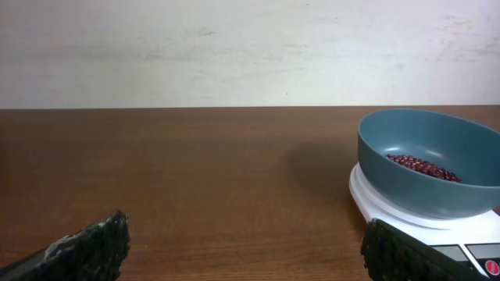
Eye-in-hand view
how do i move the hand so it points straight at the scale @ (464, 238), left/right and up/down
Answer in mm. A rough figure will do. Don't use digits.
two hundred thirty-one millimetres to the right, then one hundred forty-one millimetres down
In the approach direction, what's the distance between the fingertips and the scale @ (464, 238) (mm)? A rough figure will do. Don't use digits.
one hundred twenty-six millimetres
Is the bowl @ (436, 136) on the gripper's right or left side?
right
How far should I advance the hand so its fingertips are level with the bowl @ (436, 136) (mm)? A rough figure will do. Don't use digits.
two hundred forty-eight millimetres
